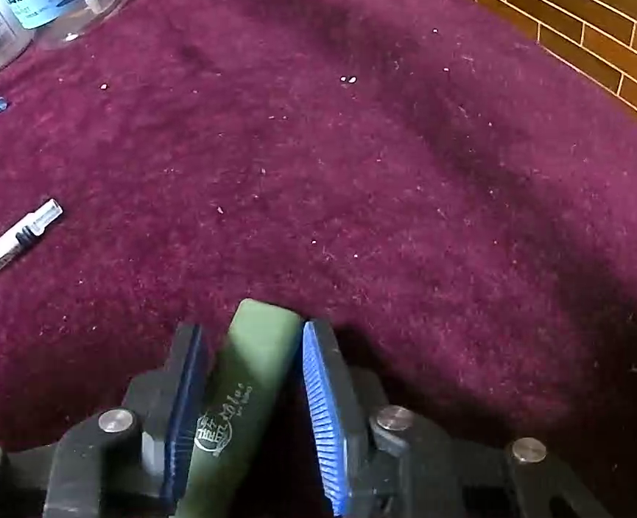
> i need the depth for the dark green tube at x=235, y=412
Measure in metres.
About 0.109 metres from the camera.
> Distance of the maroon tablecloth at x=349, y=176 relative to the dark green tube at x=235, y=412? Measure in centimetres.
8.8 centimetres
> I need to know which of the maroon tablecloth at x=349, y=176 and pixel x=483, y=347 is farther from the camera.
Probably the maroon tablecloth at x=349, y=176.
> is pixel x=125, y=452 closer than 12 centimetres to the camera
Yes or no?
Yes.
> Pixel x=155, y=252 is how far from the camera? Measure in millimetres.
The depth is 156 millimetres.
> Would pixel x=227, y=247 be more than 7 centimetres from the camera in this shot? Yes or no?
Yes.
